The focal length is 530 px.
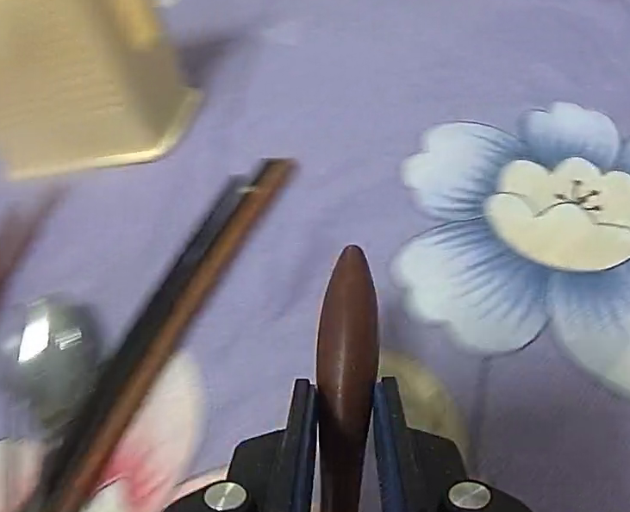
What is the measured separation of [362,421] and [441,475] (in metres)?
0.032

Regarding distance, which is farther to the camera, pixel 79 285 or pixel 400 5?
pixel 400 5

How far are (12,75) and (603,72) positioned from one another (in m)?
0.301

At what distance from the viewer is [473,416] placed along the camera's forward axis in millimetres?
145

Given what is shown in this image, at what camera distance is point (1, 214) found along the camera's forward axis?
275 mm

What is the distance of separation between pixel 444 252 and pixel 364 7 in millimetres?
207

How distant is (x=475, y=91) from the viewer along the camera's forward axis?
237mm

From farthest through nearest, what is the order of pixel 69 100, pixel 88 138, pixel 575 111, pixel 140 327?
pixel 88 138, pixel 69 100, pixel 575 111, pixel 140 327

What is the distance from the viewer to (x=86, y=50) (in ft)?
0.710

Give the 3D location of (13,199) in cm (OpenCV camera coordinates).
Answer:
(-18.2, -3.4, 28.0)

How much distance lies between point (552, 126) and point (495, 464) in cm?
14.9

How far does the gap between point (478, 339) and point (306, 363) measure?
56 mm

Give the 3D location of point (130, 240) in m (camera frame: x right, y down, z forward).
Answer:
(-0.083, -0.007, 0.229)

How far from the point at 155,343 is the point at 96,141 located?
137 mm

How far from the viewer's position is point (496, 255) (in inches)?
7.02

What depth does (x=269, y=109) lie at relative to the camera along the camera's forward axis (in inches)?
10.46

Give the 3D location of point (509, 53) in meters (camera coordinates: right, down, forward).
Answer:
(0.101, -0.107, 0.250)

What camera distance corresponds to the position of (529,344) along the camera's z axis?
0.154 meters

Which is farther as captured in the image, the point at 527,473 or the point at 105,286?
the point at 105,286

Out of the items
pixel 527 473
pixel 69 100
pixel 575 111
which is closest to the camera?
pixel 527 473

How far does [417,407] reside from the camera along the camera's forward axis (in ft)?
0.497

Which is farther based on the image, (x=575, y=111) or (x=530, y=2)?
(x=530, y=2)

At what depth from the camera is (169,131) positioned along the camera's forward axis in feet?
0.885
